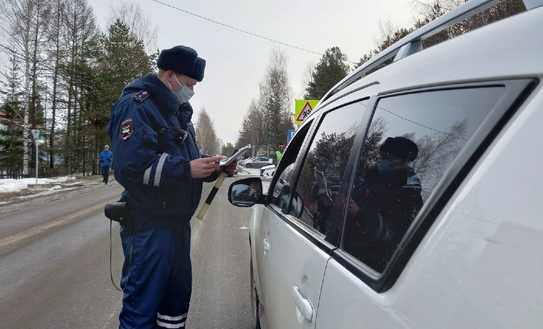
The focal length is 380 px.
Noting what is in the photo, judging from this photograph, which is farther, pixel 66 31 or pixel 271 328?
pixel 66 31

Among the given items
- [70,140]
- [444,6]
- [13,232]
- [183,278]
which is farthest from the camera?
[70,140]

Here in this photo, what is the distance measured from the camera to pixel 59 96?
2752 centimetres

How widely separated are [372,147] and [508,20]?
553 millimetres

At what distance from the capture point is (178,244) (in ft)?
7.66

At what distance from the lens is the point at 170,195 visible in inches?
87.5

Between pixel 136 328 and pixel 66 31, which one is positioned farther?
pixel 66 31

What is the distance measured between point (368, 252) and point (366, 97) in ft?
1.87

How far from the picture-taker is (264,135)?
2292 inches

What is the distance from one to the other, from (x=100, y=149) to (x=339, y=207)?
30.4m

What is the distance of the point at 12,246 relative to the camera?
226 inches

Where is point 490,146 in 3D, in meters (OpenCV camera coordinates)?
(0.41, -0.03, 0.73)

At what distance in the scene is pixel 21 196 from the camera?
12.3 meters

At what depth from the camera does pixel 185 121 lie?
253 centimetres

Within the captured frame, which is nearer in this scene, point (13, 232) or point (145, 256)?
point (145, 256)

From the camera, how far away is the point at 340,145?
62.2 inches

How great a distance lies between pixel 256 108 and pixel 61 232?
62.2 metres

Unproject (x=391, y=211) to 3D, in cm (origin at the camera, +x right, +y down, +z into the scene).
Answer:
(34, 13, 109)

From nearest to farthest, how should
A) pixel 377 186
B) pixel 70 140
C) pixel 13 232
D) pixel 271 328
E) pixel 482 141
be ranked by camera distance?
pixel 482 141 → pixel 377 186 → pixel 271 328 → pixel 13 232 → pixel 70 140

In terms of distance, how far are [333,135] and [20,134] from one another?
1115 inches

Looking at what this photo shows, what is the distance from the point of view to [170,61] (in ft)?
7.91

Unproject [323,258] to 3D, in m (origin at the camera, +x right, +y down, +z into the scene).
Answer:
(0.17, 0.31, 1.27)

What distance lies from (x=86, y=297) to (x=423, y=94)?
151 inches
